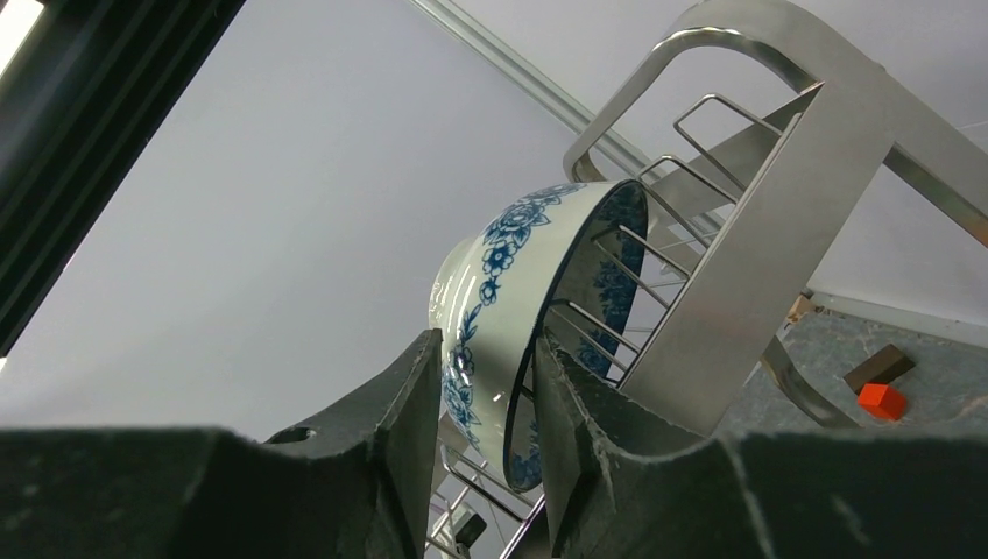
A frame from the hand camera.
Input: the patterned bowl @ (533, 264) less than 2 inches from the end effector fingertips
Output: Yes.
